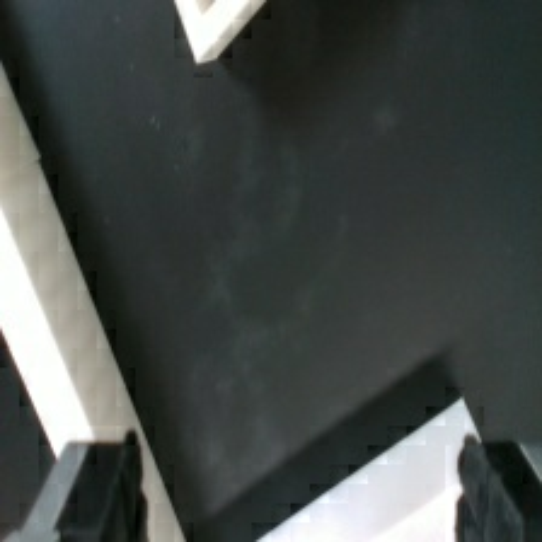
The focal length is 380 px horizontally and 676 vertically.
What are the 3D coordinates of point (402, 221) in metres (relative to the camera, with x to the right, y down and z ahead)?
(0.058, -0.012, 0.173)

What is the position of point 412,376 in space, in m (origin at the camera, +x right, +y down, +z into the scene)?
(0.067, 0.030, 0.186)

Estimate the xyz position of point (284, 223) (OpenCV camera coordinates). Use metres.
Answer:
(0.004, -0.011, 0.177)

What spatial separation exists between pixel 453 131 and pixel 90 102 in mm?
160

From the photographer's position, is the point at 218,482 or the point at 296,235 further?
the point at 218,482

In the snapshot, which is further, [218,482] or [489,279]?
[218,482]

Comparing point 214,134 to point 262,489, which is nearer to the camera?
point 214,134

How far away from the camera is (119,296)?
0.189 meters

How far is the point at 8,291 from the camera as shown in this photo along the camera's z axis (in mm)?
161

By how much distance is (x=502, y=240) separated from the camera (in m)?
0.172

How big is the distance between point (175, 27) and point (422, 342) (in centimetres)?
13.8

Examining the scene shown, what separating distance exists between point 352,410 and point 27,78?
0.574ft

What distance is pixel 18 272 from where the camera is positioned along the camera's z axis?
159 mm

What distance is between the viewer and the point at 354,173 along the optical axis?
17.1cm

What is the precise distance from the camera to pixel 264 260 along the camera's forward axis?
0.180 metres

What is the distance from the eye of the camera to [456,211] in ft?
0.561

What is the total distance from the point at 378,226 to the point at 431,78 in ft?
0.135

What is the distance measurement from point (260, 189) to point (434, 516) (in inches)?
4.40

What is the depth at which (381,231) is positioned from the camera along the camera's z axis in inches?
6.87

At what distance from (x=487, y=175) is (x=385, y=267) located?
48 millimetres

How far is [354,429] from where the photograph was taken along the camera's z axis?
0.631 ft
